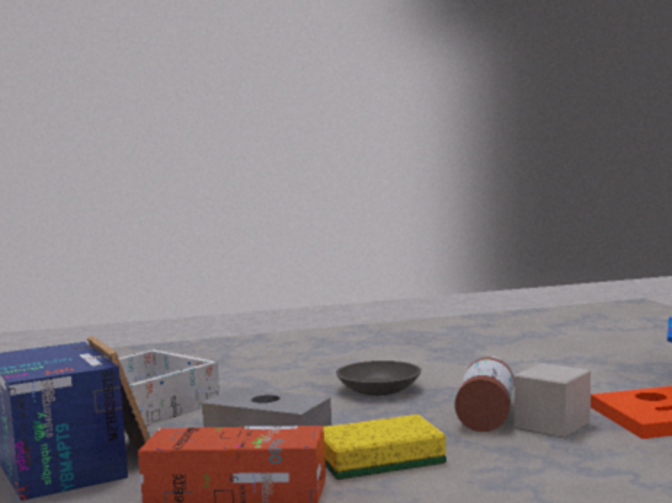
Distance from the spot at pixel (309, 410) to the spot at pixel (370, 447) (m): 0.10
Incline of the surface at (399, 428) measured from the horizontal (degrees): 0
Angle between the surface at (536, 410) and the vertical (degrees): 0
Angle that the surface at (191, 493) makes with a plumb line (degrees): 0
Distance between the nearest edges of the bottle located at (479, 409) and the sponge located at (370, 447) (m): 0.04
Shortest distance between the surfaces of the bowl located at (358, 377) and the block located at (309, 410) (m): 0.08
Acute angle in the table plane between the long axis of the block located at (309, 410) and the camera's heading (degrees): 62
